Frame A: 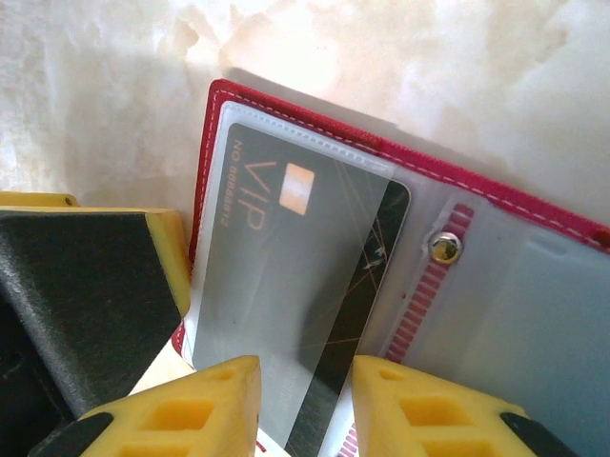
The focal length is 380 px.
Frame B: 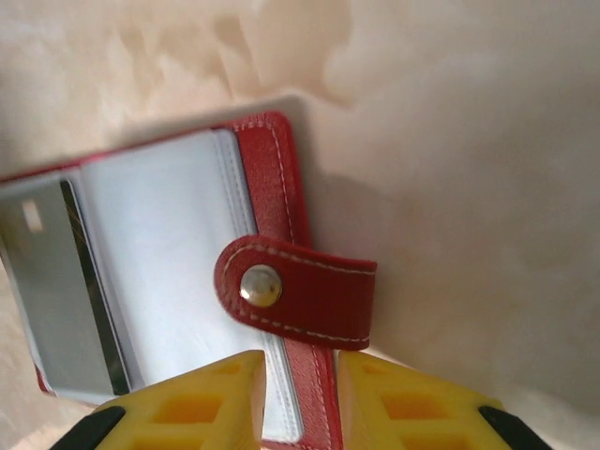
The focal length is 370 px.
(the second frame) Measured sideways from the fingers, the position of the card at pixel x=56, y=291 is 3.8 inches to the left.
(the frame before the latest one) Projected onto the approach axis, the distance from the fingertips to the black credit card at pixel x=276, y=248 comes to 0.9 inches.
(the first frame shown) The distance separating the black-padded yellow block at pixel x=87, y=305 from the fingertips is 2.2 inches.
